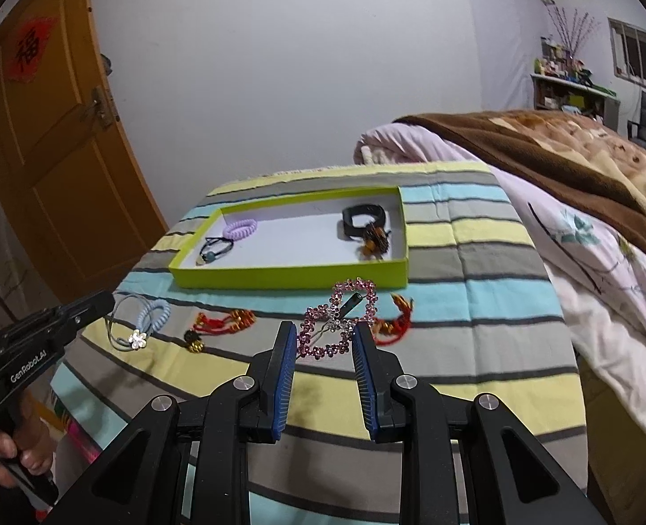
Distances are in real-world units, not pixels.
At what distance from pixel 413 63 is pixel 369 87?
32.9 centimetres

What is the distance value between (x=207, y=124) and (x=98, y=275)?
982 mm

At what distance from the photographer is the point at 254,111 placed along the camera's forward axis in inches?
45.89

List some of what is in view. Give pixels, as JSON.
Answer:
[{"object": "pink rhinestone hair clip", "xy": [346, 319]}, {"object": "brown blanket", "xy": [567, 148]}, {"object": "orange door", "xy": [56, 141]}, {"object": "flower charm", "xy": [139, 339]}]

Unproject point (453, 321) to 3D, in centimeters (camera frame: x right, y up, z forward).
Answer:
(10.9, -5.0, 20.7)

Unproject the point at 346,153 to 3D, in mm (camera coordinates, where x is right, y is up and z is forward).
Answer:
(127, 598, 1415)

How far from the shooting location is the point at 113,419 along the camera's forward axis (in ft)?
0.588

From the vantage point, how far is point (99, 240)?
0.991 m

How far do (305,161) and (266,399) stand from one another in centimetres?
143.8

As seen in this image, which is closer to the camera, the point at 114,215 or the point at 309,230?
the point at 309,230

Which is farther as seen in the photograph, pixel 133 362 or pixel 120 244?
pixel 120 244

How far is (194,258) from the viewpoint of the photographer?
0.353 meters

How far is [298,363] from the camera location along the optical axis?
211 mm

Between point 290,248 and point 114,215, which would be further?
point 114,215

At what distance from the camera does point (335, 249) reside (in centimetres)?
31.5

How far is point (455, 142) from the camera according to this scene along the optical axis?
0.572 metres

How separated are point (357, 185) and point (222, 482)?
43.8 cm

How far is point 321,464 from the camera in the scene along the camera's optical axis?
14.4 centimetres
